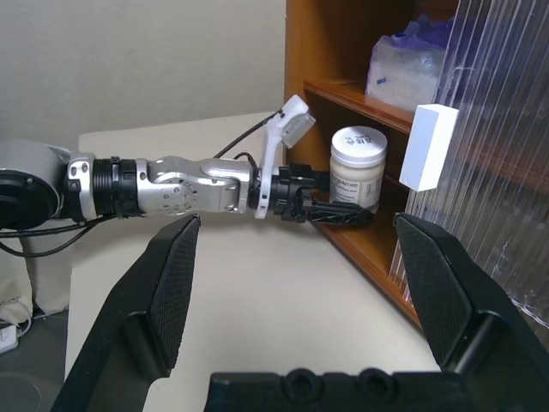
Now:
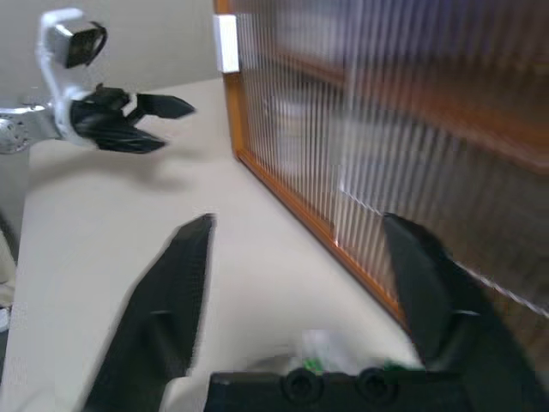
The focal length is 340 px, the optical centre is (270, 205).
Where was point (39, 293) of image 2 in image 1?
hidden
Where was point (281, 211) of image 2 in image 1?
[352, 274]
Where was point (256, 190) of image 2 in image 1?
[321, 247]
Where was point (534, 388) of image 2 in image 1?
on the gripper
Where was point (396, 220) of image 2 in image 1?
on the gripper
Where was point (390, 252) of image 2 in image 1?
on the gripper
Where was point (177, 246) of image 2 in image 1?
on the gripper
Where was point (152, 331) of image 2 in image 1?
on the gripper
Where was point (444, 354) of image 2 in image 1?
on the gripper
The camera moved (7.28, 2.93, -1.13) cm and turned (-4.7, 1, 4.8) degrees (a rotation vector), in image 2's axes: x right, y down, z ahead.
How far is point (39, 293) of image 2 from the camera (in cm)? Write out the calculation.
Same point in image 1: hidden, so can't triangulate
Depth ≈ 31.4 cm
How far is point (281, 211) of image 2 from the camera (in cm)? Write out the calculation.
Same point in image 1: (352, 274)
Lens distortion: small
Without the rotation = (352, 274) rotated by (4.7, -1, -4.8) degrees = (349, 238)
Shift in x = 349 − 281 = 68 px
Pixels from centre = 349 − 270 = 79 px
Depth = (focal length × move right − pixels from centre × move ahead) / shift = (340 × 7.28 − 79 × (-1.13)) / 68 = (2475.2 − (-89.27)) / 68 = 2564.47 / 68 = 37.7 cm
